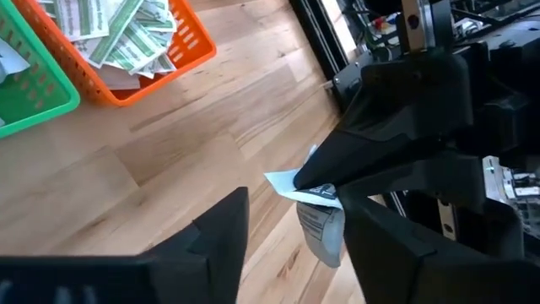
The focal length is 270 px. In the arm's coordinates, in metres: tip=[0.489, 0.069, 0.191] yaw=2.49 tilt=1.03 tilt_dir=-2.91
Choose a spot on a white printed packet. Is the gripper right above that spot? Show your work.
White printed packet: at (321, 226)
Spot straight below the gripper: (297, 202)
Gap right in the picture ≈ 0.009 m
Gap up in the picture ≈ -0.010 m
Picture right, in the arm's axes = (cos(yaw), sin(yaw)) = (cos(2.49), sin(2.49)) = (-0.795, 0.606)
Picture up, in the arm's axes = (-sin(yaw), cos(yaw)) = (-0.606, -0.795)
Move = gap right × picture right + gap up × picture up = 0.009 × (-0.795, 0.606) + (-0.010) × (-0.606, -0.795) = (-0.001, 0.013) m
Goal = tip + move = (0.489, 0.069) + (-0.001, 0.013) = (0.488, 0.082) m
Distance to move = √((-0.001)² + 0.013²) = 0.013 m
Lined up (within 0.02 m)? 0.013 < 0.02, so yes
